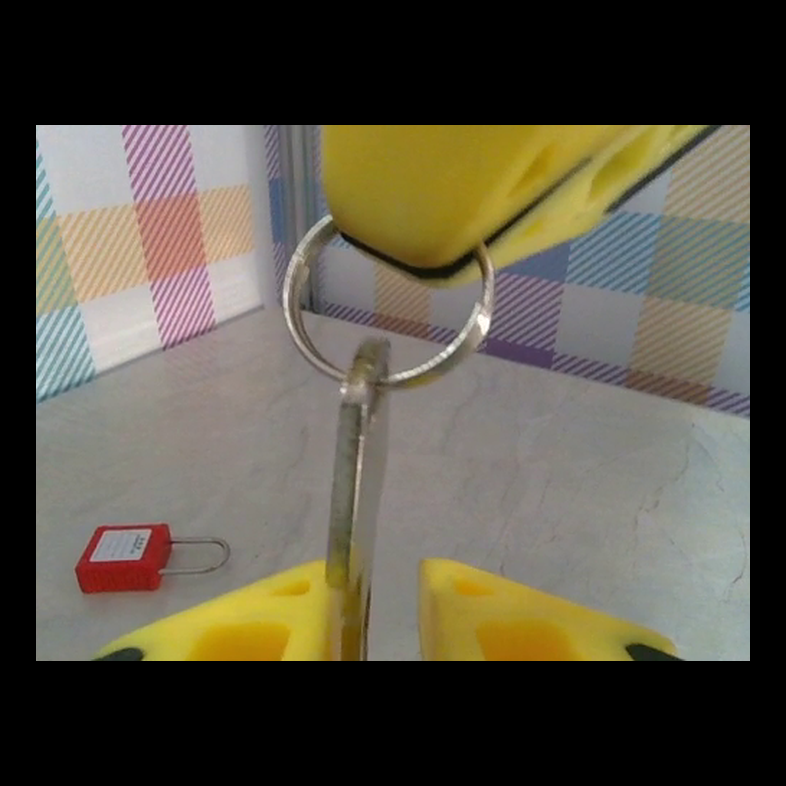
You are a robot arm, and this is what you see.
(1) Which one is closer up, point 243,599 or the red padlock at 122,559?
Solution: Point 243,599.
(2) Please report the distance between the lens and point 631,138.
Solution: 62 millimetres.
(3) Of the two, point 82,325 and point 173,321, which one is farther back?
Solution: Point 173,321.
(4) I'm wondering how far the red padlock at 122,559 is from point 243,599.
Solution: 300 millimetres.
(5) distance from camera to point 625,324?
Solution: 650 millimetres.
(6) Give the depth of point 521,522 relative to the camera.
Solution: 402 millimetres.
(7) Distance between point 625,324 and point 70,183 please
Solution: 601 millimetres.
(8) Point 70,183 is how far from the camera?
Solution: 525 millimetres.
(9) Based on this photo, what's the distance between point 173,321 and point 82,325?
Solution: 116 millimetres.
